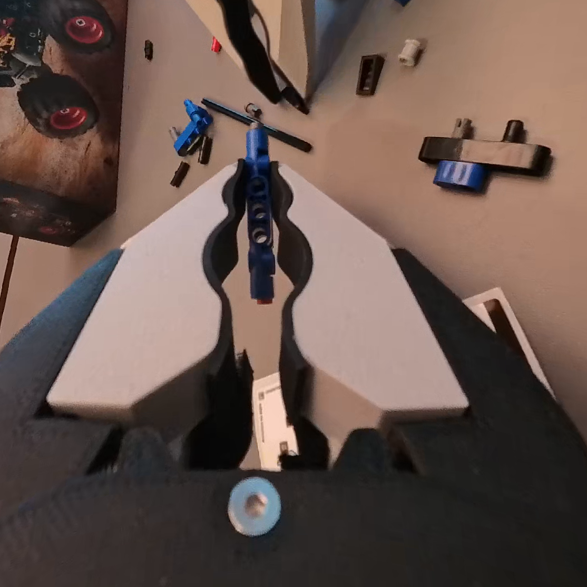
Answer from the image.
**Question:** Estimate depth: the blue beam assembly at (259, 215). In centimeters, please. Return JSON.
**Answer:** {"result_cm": 13.2}

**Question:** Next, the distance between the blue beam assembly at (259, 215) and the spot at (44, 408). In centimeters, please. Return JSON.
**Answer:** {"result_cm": 8.3}

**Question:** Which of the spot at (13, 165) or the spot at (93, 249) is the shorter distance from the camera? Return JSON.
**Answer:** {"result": "spot at (13, 165)"}

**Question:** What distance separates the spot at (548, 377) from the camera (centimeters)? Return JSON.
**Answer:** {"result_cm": 12.9}

